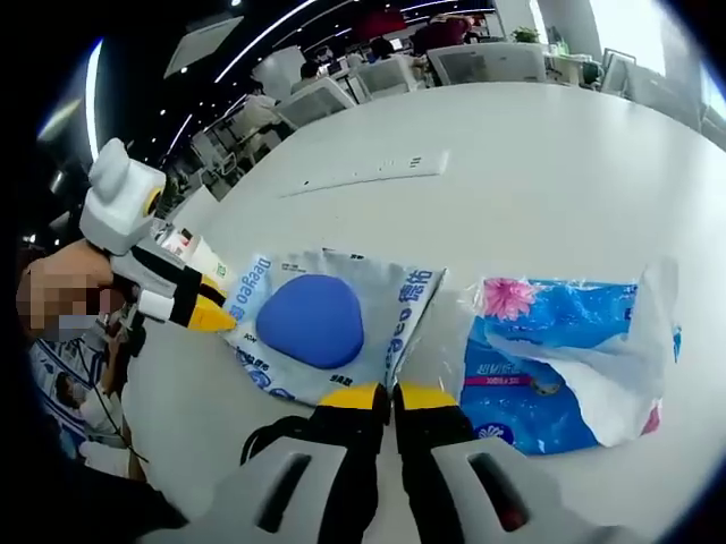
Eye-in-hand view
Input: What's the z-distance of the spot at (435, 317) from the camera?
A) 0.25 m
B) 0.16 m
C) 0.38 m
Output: B
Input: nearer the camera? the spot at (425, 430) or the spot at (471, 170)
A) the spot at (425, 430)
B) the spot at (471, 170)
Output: A
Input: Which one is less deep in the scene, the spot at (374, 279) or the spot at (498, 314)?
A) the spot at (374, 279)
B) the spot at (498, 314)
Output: B
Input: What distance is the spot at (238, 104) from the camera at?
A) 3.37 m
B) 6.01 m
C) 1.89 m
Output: A
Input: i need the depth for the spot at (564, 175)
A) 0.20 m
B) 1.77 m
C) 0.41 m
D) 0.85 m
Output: A
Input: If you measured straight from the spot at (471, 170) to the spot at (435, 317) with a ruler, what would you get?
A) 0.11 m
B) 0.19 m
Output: B
